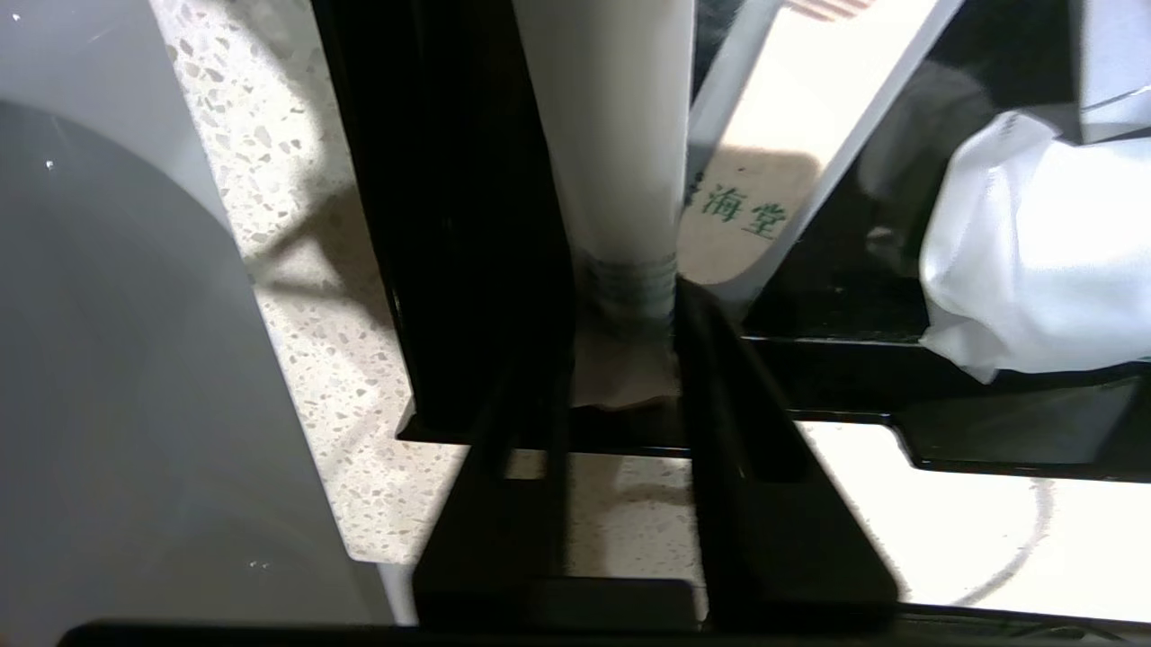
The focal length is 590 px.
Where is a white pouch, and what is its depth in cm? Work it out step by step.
Pixel: (1037, 243)
Opposite edges: (1035, 119), (1035, 372)
Span in pixels = 372 − 119 = 253 px
Physical span ≈ 5.6 cm
Distance = focal length × physical span ÷ span in pixels = 590 × 5.6 ÷ 253 = 13.1 cm
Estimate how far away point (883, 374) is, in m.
0.161
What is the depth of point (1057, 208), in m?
0.123
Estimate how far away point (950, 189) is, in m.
0.126
